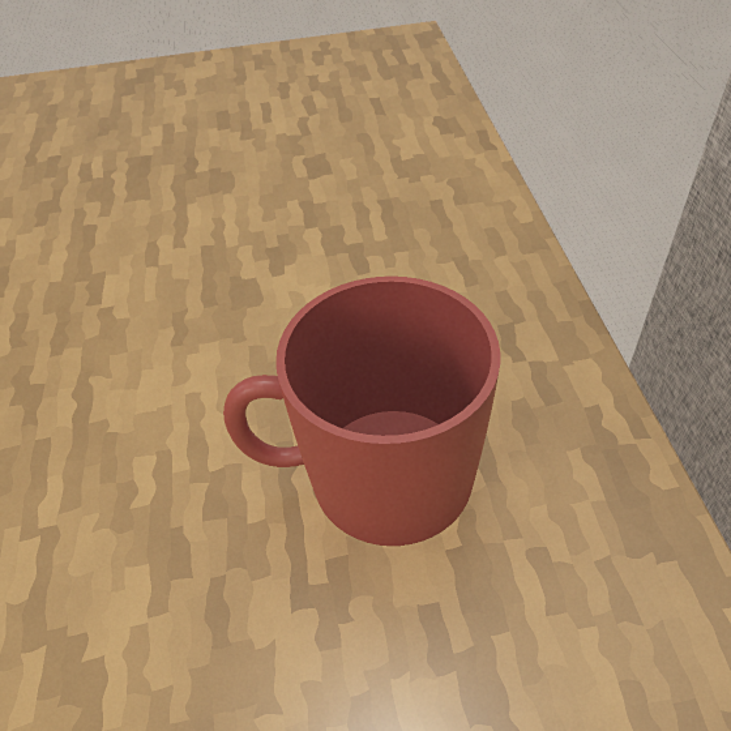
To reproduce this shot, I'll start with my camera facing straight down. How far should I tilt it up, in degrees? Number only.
41
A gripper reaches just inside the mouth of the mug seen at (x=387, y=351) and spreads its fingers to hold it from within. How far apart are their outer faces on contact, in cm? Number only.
9
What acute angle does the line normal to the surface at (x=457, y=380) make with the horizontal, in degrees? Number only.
4
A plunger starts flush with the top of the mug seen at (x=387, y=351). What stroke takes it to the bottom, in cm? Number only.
9
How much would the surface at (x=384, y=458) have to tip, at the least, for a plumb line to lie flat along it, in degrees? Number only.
2
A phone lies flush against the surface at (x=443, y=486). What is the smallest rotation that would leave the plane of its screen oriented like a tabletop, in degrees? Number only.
86
